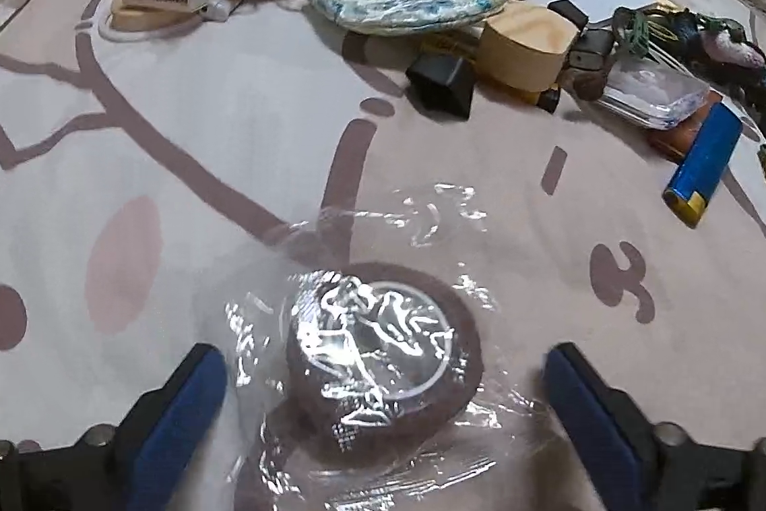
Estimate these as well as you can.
In terms of the image's left and right, which way does the blue lighter go to reach the brown tape roll? Answer: left
Which way along the image's horizontal axis does the wooden block at [527, 47] need to go to meet the blue lighter? Reply with left or right. Answer: right
On screen, relative to the blue lighter, is the wooden block at [527, 47] up or down? Answer: up
